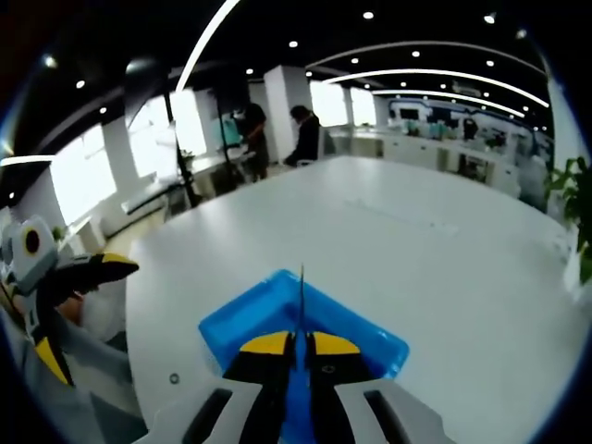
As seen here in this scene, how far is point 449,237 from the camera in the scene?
316mm

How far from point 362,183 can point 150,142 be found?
12.377ft

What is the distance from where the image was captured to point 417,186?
565mm

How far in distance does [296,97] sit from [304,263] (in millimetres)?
3735

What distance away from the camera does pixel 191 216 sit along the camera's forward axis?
588mm

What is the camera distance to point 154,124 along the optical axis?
2.40 meters

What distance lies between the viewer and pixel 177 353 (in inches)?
7.38

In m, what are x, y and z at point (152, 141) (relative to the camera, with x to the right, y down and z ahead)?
(-2.655, -1.741, 2.502)

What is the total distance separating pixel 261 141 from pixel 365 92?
4.38 m

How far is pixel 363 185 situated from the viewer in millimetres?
609

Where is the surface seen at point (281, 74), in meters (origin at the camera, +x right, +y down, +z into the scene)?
(-0.303, -2.936, 2.634)

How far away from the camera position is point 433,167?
1797mm

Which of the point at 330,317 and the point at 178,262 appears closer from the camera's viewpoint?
the point at 330,317

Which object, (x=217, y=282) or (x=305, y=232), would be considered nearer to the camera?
(x=217, y=282)

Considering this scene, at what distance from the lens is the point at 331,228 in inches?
15.84

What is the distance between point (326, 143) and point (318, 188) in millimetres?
1217

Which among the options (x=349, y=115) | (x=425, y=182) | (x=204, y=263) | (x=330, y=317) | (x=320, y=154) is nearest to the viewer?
(x=330, y=317)

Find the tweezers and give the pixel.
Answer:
[302,298]

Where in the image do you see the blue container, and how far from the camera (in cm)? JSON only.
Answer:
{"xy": [277, 319], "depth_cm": 22.9}
